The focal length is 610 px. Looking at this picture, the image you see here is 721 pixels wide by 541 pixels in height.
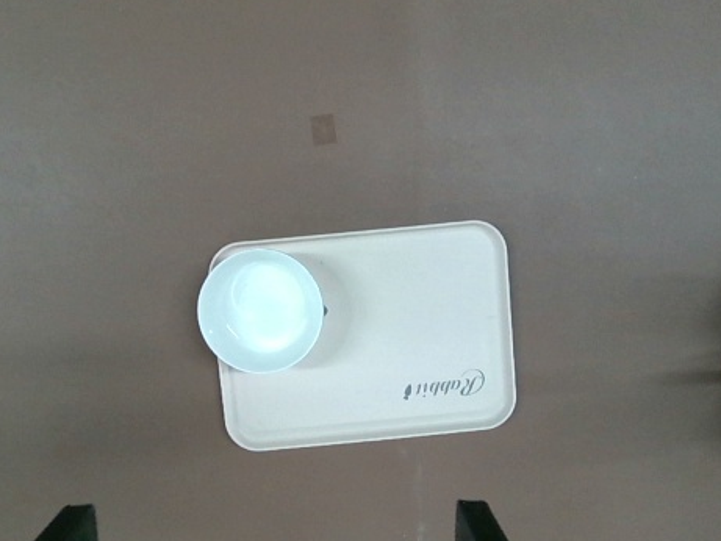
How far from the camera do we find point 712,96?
2.116ft

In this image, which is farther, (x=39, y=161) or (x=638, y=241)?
(x=638, y=241)

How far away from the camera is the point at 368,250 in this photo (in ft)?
2.06

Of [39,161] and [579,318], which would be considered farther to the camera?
[579,318]

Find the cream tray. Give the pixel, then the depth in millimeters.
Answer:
(424, 372), 639 millimeters

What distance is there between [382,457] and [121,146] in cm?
42.2

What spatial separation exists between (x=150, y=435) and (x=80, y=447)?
77mm

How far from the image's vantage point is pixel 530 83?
2.065 feet

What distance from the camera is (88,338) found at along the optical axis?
0.61m

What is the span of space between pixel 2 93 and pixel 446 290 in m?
0.49

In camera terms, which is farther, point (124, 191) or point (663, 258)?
point (663, 258)

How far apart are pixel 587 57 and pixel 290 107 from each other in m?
0.30

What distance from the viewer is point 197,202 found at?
0.61 m

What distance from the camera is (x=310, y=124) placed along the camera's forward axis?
615 mm

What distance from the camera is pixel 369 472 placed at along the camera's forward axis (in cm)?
64.4

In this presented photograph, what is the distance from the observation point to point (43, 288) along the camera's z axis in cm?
60.4

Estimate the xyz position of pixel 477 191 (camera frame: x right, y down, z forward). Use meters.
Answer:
(0.119, -0.080, 0.633)

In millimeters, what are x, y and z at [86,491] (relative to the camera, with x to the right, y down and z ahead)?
(-293, 237, 621)
